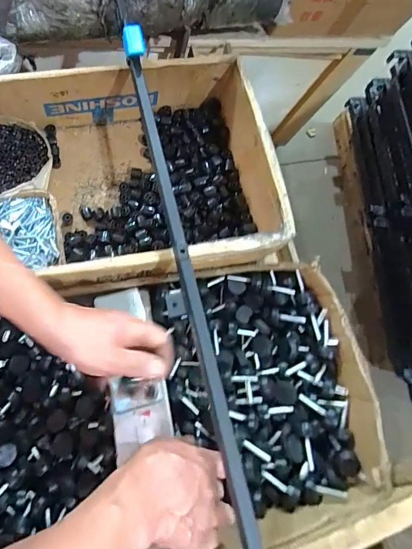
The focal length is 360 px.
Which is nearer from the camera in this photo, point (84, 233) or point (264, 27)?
point (84, 233)

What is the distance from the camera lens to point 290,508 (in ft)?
1.988

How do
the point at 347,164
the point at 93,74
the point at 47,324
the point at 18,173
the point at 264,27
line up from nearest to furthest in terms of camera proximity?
the point at 47,324 → the point at 93,74 → the point at 18,173 → the point at 264,27 → the point at 347,164

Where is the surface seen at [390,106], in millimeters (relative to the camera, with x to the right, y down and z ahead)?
(674, -655, 1375)

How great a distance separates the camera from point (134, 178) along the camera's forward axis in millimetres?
678

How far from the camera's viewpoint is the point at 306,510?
59.7 centimetres

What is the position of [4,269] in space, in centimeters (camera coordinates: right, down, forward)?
(-22.1, -0.7, 36.7)

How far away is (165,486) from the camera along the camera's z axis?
1.484ft

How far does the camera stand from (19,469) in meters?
0.545

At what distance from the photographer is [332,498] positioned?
60.6 cm

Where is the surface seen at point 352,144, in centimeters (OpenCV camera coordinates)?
(58.8, -56.5, 153.2)

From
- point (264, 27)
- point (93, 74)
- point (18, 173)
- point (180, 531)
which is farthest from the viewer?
point (264, 27)

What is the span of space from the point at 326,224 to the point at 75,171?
126.7cm

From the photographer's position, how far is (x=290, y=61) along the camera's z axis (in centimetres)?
99.4

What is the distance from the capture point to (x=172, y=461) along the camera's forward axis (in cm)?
47.3

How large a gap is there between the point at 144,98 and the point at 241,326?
1.315 ft

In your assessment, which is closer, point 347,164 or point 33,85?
point 33,85

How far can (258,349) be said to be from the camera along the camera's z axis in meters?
0.650

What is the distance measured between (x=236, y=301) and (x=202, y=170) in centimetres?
24.2

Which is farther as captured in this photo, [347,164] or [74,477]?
[347,164]

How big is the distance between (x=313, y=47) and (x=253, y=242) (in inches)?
27.43

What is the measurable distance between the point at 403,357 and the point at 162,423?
0.983 meters

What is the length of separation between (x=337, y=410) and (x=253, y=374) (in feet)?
0.385
